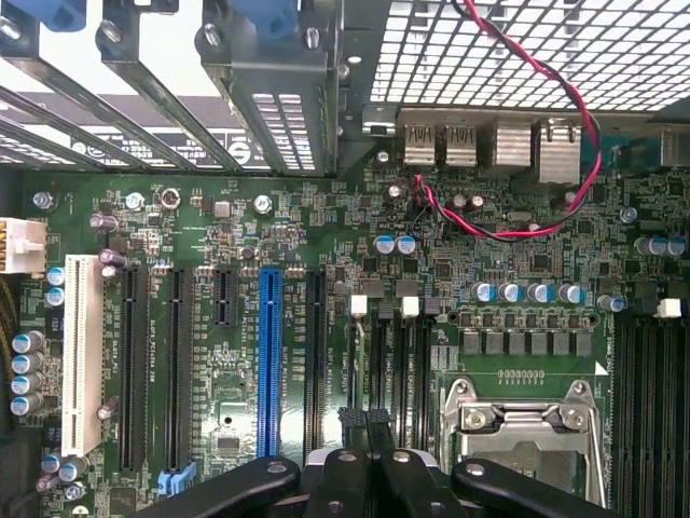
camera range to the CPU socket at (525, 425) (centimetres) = 19.2
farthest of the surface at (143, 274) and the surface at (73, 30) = surface at (143, 274)
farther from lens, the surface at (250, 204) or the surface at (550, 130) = surface at (250, 204)
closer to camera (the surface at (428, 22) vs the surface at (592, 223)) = surface at (428, 22)
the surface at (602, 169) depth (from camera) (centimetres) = 20.0
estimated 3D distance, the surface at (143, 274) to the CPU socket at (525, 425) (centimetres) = 18.6
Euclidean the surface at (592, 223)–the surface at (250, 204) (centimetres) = 16.2
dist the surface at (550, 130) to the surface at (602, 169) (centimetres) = 5.1
